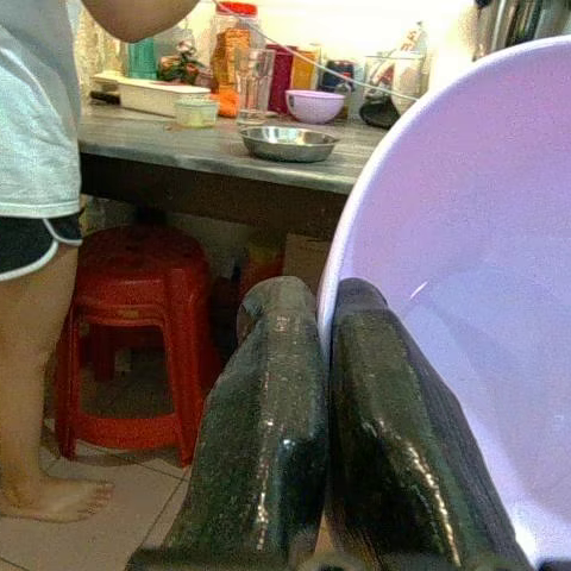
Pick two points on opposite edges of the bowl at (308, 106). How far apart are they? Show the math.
Actual size ≈ 12.3 cm
Edge pixels: (289, 106), (341, 108)
Size in pixels = √((341 - 289)² + (108 - 106)²) = 52 px
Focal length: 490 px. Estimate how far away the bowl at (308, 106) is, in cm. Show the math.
Distance from the camera = focal length × actual size / size in pixels = 490 × 12.3 / 52 = 115.9 cm
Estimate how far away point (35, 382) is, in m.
0.845
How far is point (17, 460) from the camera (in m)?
0.898
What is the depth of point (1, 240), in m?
0.649
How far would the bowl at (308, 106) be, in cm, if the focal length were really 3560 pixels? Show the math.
Distance from the camera = focal length × actual size / size in pixels = 3560 × 12.3 / 52 = 842.1 cm
